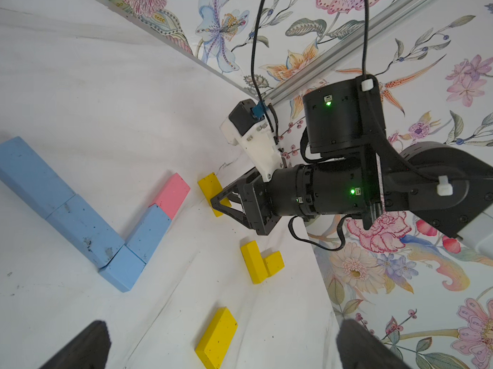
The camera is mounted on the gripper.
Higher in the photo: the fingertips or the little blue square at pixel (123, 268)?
The little blue square at pixel (123, 268)
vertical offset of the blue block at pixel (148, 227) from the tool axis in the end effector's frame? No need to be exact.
0.05 m down
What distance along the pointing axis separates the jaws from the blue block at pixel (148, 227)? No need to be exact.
0.16 m
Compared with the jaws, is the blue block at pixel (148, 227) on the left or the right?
Left
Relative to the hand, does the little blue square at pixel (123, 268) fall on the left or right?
Left
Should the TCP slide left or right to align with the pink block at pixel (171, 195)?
Left
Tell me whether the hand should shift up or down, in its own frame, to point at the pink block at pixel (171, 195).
Down
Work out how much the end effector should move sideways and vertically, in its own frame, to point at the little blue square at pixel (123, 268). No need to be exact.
0.09 m to the left, 0.07 m down
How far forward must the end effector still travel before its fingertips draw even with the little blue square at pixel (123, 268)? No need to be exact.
0.11 m
